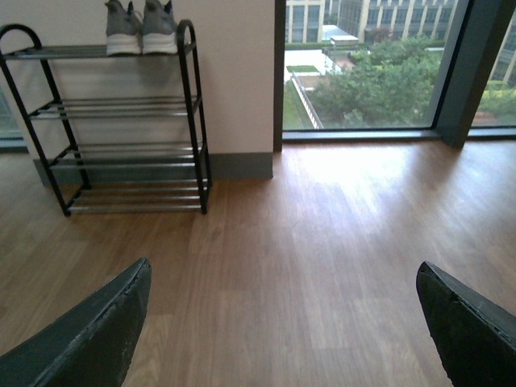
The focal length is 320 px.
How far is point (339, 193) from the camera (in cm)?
112.0
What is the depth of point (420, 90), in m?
1.44
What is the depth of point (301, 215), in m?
1.02
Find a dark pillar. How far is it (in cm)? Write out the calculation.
Position in the image: (472, 64)
Opposite edges: (455, 62), (489, 75)
Apparent span = sqrt((489 - 455)**2 + (75 - 62)**2) = 36 px
True span ~ 14.4 cm
Distance from the camera = focal length * true span / apparent span = 320 * 14.4 / 36 = 128.0 cm
